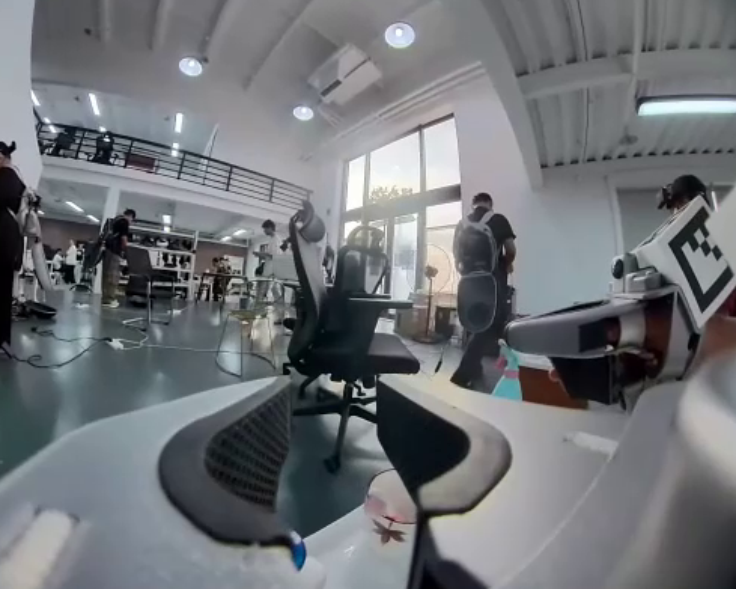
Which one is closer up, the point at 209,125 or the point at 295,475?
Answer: the point at 295,475
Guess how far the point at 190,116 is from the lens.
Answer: 12.0 feet
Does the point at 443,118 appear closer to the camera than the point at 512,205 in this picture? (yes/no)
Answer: no
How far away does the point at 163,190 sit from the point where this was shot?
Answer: 10.6 feet
